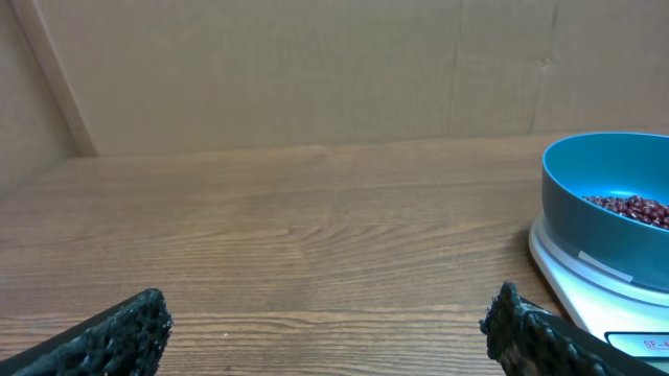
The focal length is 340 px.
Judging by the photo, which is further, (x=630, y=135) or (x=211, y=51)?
(x=211, y=51)

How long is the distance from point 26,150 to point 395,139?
2.080 ft

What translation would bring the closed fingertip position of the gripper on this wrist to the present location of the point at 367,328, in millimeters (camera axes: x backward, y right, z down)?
(-179, 26, 79)

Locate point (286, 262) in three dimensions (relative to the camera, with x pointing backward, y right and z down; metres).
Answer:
(-0.349, -0.051, 0.076)

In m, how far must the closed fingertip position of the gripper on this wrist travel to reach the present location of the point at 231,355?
0.208

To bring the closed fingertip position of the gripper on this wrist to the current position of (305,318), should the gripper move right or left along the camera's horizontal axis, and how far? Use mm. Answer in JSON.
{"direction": "left", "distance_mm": 25}

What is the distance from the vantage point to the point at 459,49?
540 mm

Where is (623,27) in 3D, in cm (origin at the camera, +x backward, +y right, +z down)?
(-51.8, 44.2, -24.9)

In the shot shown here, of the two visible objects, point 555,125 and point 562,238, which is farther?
point 555,125

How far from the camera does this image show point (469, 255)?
33.9cm

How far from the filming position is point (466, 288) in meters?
0.302

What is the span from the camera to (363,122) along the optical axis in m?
0.606

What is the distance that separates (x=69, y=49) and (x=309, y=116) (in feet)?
1.336

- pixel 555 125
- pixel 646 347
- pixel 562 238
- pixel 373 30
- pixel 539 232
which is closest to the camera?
pixel 646 347

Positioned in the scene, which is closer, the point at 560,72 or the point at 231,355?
the point at 231,355

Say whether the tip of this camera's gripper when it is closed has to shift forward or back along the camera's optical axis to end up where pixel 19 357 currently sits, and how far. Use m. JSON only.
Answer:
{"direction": "back", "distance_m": 0.036}

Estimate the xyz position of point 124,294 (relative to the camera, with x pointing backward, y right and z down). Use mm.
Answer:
(-327, -206, 102)

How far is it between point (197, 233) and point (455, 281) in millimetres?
293

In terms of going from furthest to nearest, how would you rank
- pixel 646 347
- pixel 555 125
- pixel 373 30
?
pixel 555 125, pixel 373 30, pixel 646 347

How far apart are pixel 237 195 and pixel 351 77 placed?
10.65 inches

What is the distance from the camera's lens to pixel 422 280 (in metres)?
0.315

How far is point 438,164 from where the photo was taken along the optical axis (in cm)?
51.1

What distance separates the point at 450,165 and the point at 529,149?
0.457 feet

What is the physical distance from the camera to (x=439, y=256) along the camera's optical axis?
0.341 m

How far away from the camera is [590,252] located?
250 mm

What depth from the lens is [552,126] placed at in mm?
599

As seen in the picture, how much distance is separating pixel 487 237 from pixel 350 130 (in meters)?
0.329
